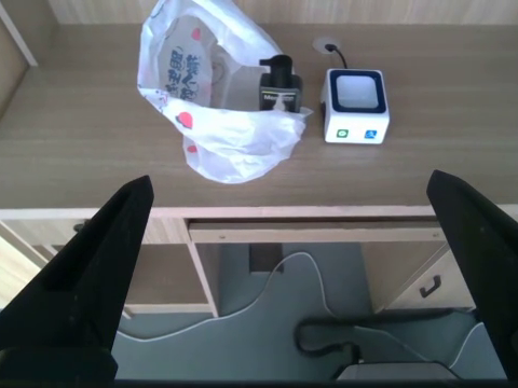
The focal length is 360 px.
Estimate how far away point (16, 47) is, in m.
0.663
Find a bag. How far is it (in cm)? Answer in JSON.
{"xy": [206, 44], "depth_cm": 64.8}
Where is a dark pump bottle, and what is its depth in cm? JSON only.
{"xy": [281, 84], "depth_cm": 51.3}
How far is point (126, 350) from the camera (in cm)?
108.7
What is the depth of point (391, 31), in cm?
78.2
